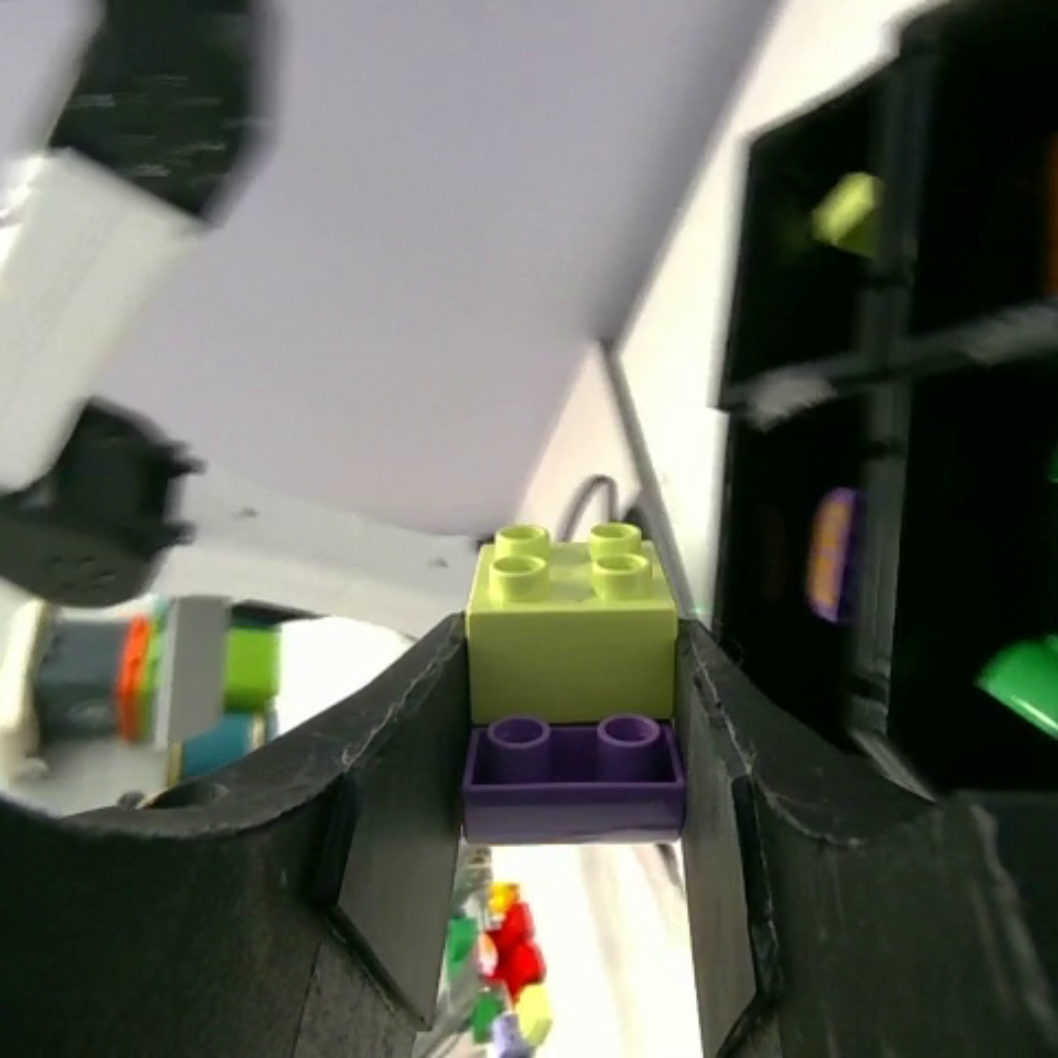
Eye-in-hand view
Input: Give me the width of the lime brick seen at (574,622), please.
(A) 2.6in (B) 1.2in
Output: B
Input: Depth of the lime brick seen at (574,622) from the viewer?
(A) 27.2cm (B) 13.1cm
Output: B
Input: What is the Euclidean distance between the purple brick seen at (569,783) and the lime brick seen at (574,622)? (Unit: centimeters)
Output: 2.3cm
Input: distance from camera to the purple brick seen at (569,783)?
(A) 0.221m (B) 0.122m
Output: B
